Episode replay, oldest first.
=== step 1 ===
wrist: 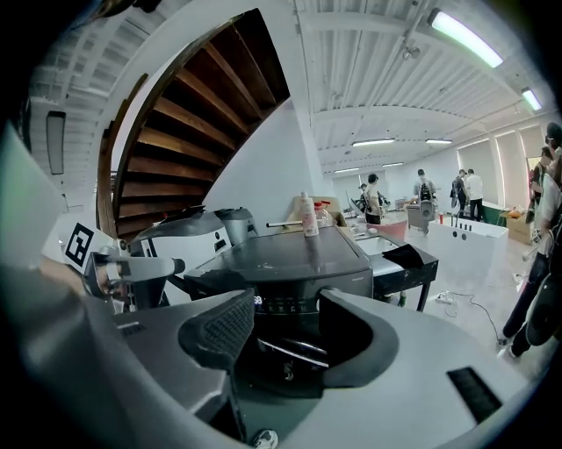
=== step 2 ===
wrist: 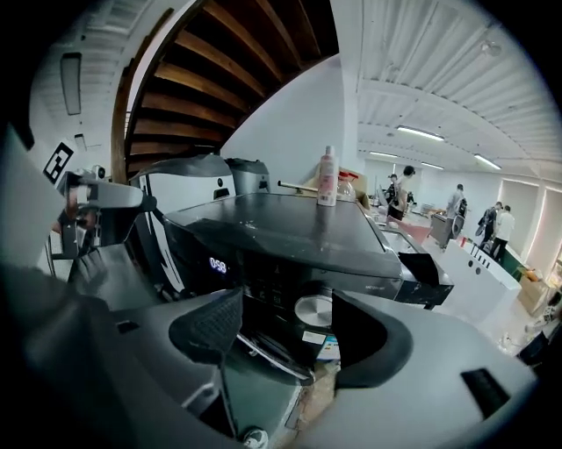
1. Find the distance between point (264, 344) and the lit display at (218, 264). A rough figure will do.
0.2 meters.
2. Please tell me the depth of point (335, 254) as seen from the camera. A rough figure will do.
0.2 meters.
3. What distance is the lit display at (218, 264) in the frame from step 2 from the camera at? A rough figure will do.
0.2 meters.
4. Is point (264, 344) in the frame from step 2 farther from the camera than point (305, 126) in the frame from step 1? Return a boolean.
False
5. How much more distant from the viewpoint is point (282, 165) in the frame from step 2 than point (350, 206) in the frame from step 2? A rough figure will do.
1.1 meters.
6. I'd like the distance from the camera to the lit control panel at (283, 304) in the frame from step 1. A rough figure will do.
0.3 meters.
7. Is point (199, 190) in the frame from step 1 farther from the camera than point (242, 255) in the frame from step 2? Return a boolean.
True
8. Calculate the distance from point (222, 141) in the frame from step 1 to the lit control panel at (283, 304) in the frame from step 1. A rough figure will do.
1.8 meters.
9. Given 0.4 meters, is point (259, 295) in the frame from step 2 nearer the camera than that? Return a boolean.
True
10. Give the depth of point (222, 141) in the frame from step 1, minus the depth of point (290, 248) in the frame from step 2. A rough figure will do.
1.2 meters.
